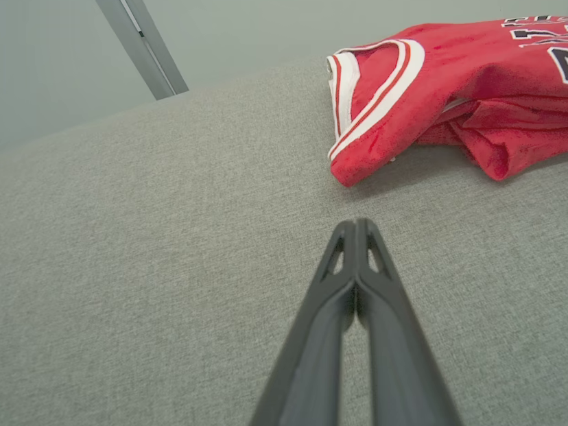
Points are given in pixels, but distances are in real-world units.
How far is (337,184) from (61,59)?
0.738 m

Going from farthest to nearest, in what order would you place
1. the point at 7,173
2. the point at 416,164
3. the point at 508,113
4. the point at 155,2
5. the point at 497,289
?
the point at 155,2, the point at 7,173, the point at 416,164, the point at 508,113, the point at 497,289

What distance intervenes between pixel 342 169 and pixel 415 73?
0.082m

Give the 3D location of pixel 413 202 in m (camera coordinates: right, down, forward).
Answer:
(0.080, -0.006, 0.201)

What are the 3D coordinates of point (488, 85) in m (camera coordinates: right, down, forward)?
(0.113, -0.071, 0.171)

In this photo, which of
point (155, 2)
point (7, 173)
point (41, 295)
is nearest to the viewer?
point (41, 295)

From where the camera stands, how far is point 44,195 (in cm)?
33.3

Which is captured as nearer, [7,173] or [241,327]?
[241,327]

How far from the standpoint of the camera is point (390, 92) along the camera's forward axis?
0.207 m

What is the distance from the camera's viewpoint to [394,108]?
0.653 ft

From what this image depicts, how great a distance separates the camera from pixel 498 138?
18.2 centimetres

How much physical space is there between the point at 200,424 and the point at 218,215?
0.124 metres

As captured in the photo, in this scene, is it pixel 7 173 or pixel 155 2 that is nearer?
pixel 7 173

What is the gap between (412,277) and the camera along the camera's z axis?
0.172m

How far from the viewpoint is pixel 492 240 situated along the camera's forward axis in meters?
0.170

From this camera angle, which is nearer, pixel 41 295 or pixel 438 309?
pixel 438 309

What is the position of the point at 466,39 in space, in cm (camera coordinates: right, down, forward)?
(12.8, -12.3, 21.7)

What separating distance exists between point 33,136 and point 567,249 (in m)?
0.976

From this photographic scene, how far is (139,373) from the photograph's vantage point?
0.187 metres

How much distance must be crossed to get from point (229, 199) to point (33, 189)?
21.4 centimetres

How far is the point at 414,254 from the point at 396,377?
132 millimetres

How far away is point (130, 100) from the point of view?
787 millimetres

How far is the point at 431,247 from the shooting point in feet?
0.585
